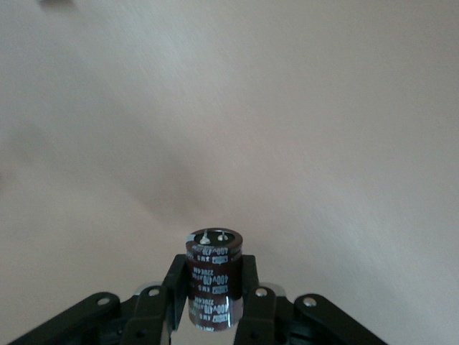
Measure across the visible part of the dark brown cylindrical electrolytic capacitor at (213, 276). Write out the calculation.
Real size ~ 5.1 cm
Opposite edges: (213, 228), (215, 330)
Apparent size = sqrt((215 - 213)**2 + (330 - 228)**2) = 102 px
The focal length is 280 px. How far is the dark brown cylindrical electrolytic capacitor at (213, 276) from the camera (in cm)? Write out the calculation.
Depth = focal length * real size / apparent size = 280 * 5.1 / 102 = 14.0 cm
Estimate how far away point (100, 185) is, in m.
0.230
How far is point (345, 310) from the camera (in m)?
0.244
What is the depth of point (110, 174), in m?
0.229
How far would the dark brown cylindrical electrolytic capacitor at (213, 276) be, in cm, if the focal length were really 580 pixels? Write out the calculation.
Depth = focal length * real size / apparent size = 580 * 5.1 / 102 = 29.0 cm
